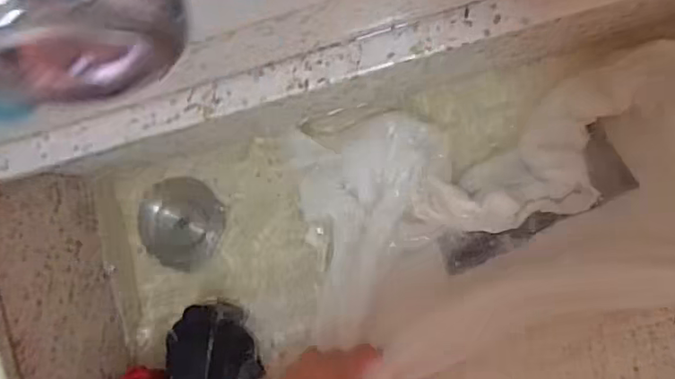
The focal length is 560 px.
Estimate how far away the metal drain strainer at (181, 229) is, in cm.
64.5
